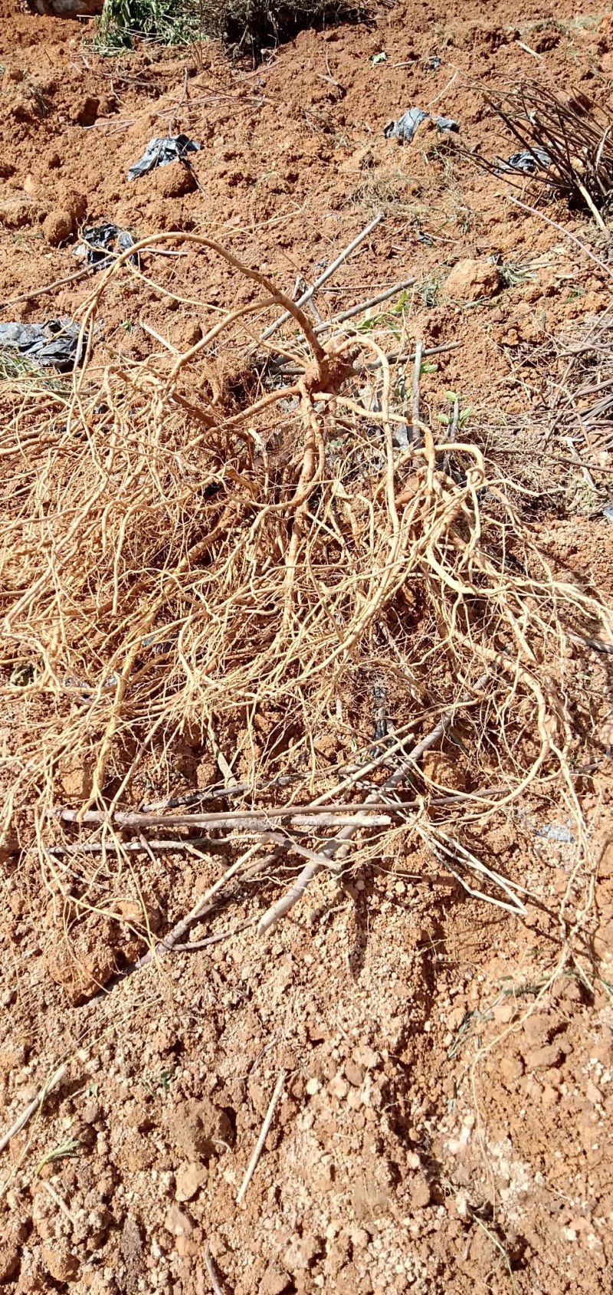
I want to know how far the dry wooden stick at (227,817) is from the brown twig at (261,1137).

0.40 metres

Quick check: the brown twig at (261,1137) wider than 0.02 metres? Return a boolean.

false

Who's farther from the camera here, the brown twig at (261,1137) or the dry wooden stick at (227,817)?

the dry wooden stick

